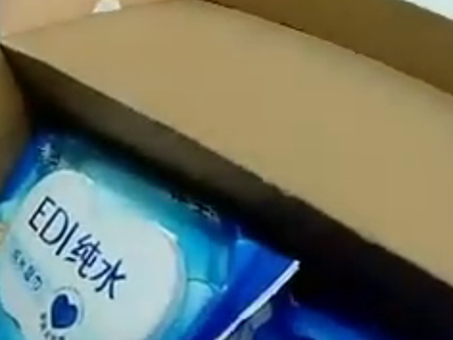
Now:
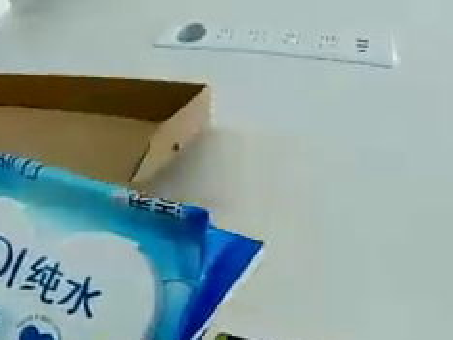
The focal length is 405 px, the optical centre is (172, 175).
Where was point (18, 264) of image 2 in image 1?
moved
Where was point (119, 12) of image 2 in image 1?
out of view
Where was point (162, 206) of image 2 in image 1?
moved
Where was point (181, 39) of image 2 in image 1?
out of view
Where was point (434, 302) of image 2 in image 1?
out of view
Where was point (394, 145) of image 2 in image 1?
out of view
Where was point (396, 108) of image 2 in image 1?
out of view
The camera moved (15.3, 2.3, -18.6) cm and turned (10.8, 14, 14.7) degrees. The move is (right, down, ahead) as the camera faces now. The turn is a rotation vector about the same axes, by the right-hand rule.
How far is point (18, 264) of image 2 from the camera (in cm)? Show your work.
Match in image 1: it moved, so can't triangulate
Depth ≈ 14.7 cm
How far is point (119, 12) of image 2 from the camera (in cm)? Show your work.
Match in image 1: out of view, so can't triangulate
Depth ≈ 57.9 cm
